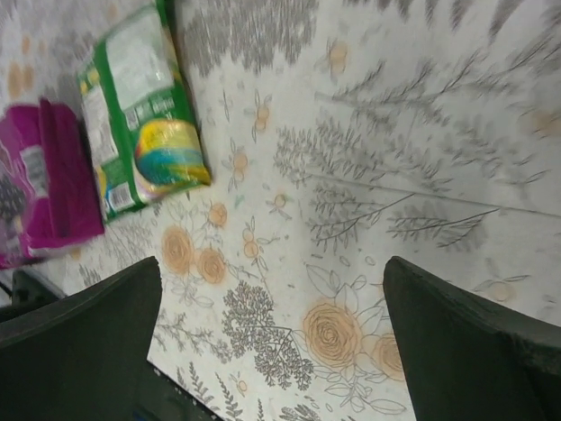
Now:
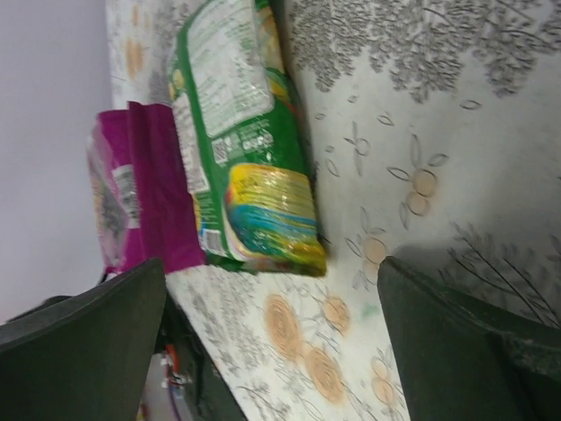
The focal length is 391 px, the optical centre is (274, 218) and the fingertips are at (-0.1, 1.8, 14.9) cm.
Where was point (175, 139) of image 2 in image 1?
[77, 129]
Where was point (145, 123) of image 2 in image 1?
[52, 117]
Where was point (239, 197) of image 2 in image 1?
[148, 146]
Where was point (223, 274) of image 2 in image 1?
[121, 235]
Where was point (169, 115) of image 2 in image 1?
[71, 114]
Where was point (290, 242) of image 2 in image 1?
[186, 166]
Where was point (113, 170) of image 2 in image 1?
[21, 152]
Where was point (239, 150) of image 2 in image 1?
[149, 112]
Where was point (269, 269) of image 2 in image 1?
[170, 194]
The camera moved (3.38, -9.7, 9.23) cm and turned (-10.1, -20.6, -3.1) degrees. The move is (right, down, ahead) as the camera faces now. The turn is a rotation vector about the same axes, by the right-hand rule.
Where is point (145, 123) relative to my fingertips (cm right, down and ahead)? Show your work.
In image 1: (52, 117)
Lens distortion: small
Without the rotation = (52, 117) rotated by (10.1, 20.6, 3.1) degrees = (212, 49)
Disparity in y = 49 - 123 = -74 px
Pixels from centre = 49 - 218 = -169 px
Depth = (focal length * move down - pixels from centre * move ahead) / disparity = (391 * (-9.7) - (-169) * 9.23) / (-74) = (-3792.7 - (-1559.87)) / (-74) = -2232.83 / (-74) = 30.2 cm
Right of the camera = (x - centre x) * depth / focal length = (145 - 274) * 30.2 / 391 = -10.0 cm
Down from the camera = (y - centre y) * depth / focal length = (123 - 218) * 30.2 / 391 = -7.3 cm
From the fingertips = (right, down, depth) - fingertips = (-10.0, -7.3, 30.2) - (-0.1, 1.8, 14.9) = (-9.9, -9.1, 15.3) cm
Is that point where the fingertips would close? no
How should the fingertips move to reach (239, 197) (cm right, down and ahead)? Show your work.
In image 1: (148, 146)
Lens distortion: small
Without the rotation = (148, 146) rotated by (10.1, 20.6, 3.1) degrees = (296, 73)
Disparity in y = 73 - 197 = -124 px
Pixels from centre = 73 - 218 = -145 px
Depth = (focal length * move down - pixels from centre * move ahead) / disparity = (391 * (-9.7) - (-145) * 9.23) / (-124) = (-3792.7 - (-1338.35)) / (-124) = -2454.35 / (-124) = 19.8 cm
Right of the camera = (x - centre x) * depth / focal length = (239 - 274) * 19.8 / 391 = -1.8 cm
Down from the camera = (y - centre y) * depth / focal length = (197 - 218) * 19.8 / 391 = -1.1 cm
From the fingertips = (right, down, depth) - fingertips = (-1.8, -1.1, 19.8) - (-0.1, 1.8, 14.9) = (-1.7, -2.9, 4.9) cm
Is that point where the fingertips would close? no
